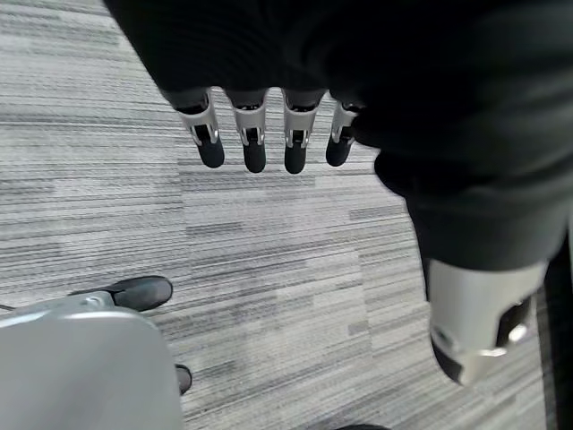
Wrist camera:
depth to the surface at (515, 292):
0.066m
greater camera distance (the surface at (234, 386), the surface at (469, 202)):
the surface at (234, 386)
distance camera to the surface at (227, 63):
0.077m
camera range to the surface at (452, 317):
0.076m
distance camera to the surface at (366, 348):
0.797m
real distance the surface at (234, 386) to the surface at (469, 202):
0.705m
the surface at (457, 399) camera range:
0.948m
